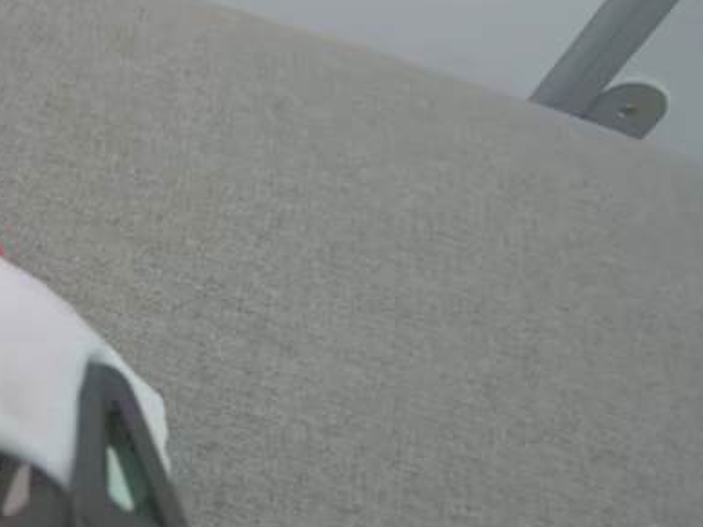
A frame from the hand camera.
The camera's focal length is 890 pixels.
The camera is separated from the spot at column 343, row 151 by 331 mm.
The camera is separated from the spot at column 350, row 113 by 346 mm.
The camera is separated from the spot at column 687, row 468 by 315 mm.
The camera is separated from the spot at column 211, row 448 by 240 mm.
